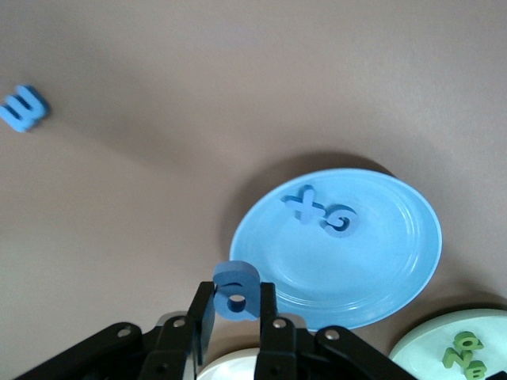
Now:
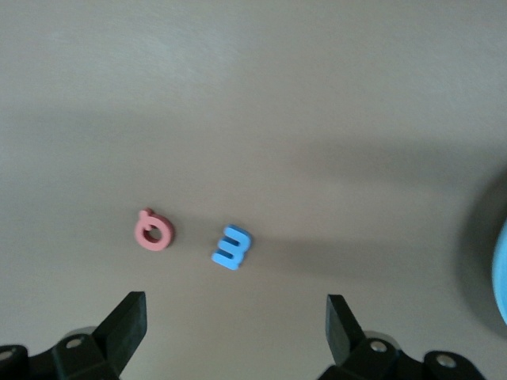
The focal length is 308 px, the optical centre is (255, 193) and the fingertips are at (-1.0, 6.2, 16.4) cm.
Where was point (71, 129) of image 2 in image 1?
out of view
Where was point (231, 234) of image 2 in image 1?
[24, 95]
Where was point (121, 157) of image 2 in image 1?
out of view
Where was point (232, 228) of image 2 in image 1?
[27, 89]
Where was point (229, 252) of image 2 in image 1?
[18, 113]
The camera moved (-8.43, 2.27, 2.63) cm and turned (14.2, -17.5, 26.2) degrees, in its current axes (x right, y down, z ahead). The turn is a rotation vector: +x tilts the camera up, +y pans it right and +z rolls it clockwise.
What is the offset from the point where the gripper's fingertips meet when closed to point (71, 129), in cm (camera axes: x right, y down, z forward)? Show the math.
Match in image 1: out of view, so can't triangulate
Depth by eye ≈ 25.9 cm
Right of the camera ≈ -15.7 cm
Down from the camera ≈ -5.4 cm
From the fingertips = (right, down, depth) - fingertips = (-15.7, -5.4, 25.9) - (-1.0, 6.2, 16.4) = (-14.7, -11.6, 9.5) cm
Would the fingertips close on that exact spot? no
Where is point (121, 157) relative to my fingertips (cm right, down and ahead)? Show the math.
Match in image 1: out of view, so can't triangulate
Depth by eye ≈ 26.1 cm
Right of the camera ≈ -11.5 cm
Down from the camera ≈ -3.0 cm
From the fingertips = (right, down, depth) - fingertips = (-11.5, -3.0, 26.1) - (-1.0, 6.2, 16.4) = (-10.5, -9.2, 9.7) cm
Would the fingertips close on that exact spot? no
